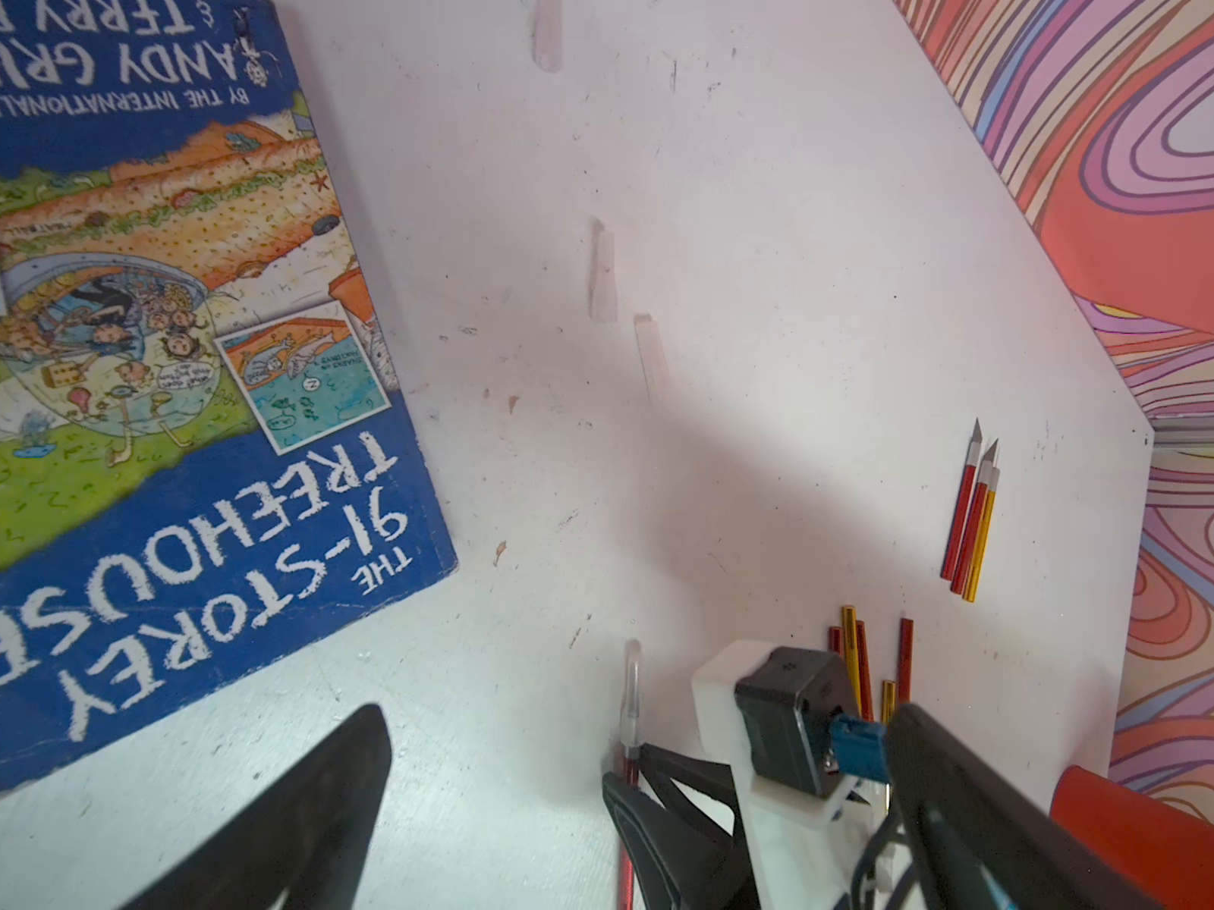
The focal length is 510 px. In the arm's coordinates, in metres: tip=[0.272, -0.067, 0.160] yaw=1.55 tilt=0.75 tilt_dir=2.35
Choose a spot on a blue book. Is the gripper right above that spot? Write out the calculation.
Blue book: at (140, 396)
Going straight down, the gripper lands at: (450, 588)
Gap right in the picture ≈ -0.092 m
Gap up in the picture ≈ 0.066 m
Picture right, in the arm's axes = (cos(yaw), sin(yaw)) = (cos(1.55), sin(1.55)) = (0.021, 1.000)
Picture up, in the arm's axes = (-sin(yaw), cos(yaw)) = (-1.000, 0.021)
Move = gap right · picture right + gap up · picture up = -0.092 · (0.021, 1.000) + 0.066 · (-1.000, 0.021) = (-0.068, -0.091) m
Goal = tip + move = (0.272, -0.067) + (-0.068, -0.091) = (0.204, -0.158) m
Distance to move = √((-0.068)² + (-0.091)²) = 0.114 m
Lined up (within 0.02 m)? 0.114 ≥ 0.02, so no
